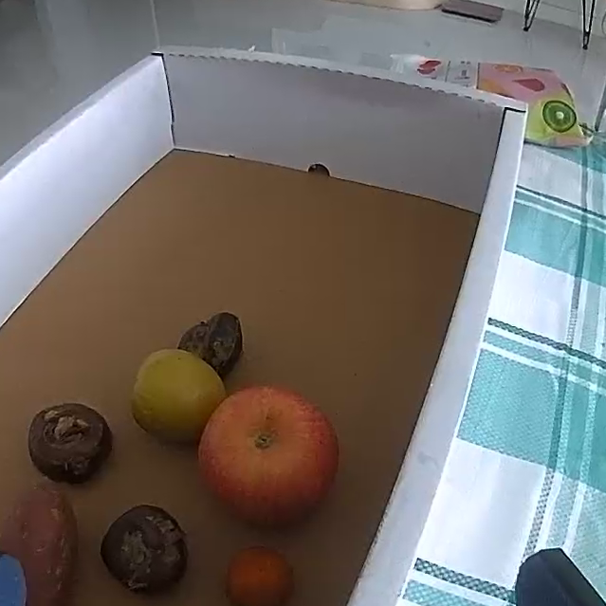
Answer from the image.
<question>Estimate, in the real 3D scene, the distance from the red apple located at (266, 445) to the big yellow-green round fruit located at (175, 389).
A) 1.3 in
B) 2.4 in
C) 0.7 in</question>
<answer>B) 2.4 in</answer>
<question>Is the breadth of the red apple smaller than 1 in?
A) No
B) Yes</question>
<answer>A) No</answer>
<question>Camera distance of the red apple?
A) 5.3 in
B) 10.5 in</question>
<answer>B) 10.5 in</answer>
